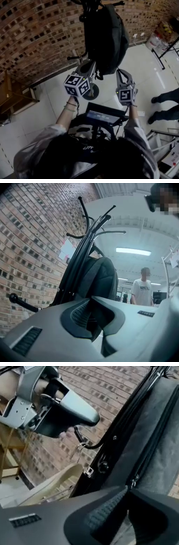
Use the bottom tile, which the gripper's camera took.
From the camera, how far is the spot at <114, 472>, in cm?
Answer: I'd say 14.9 centimetres.
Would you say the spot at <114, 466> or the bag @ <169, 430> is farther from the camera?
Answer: The spot at <114, 466>, by depth.
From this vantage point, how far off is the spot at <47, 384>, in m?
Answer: I'd estimate 0.155 metres.
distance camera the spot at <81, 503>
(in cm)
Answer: Looks like 8.0 centimetres.
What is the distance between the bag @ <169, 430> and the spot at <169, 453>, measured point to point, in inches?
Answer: Somewhere around 1.3 inches.
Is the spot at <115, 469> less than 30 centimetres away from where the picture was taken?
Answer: Yes
